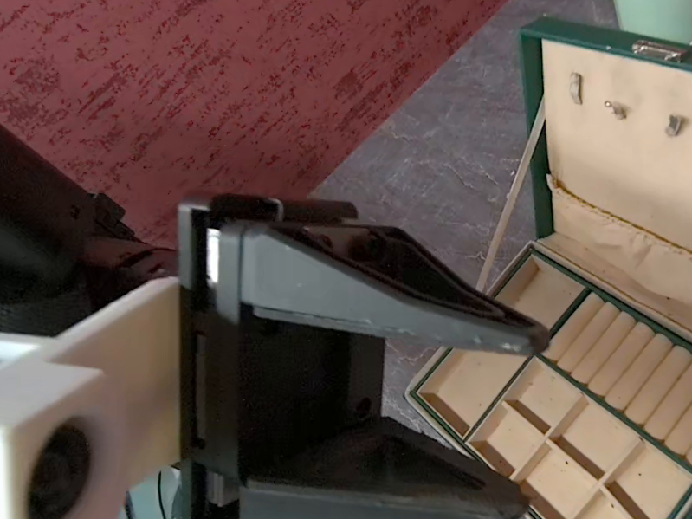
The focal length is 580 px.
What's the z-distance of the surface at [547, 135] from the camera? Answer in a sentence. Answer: The camera is 440 millimeters from the surface at [547, 135].
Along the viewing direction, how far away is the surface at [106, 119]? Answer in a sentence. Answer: The depth is 742 millimeters.
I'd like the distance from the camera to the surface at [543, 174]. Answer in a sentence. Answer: That's 458 millimeters.
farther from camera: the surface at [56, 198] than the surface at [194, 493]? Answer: yes
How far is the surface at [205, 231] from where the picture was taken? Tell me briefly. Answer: 179 millimeters from the camera.
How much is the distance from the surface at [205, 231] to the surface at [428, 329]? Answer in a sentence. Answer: My estimate is 71 millimeters.
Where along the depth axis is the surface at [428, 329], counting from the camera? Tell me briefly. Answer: 147 millimeters from the camera.
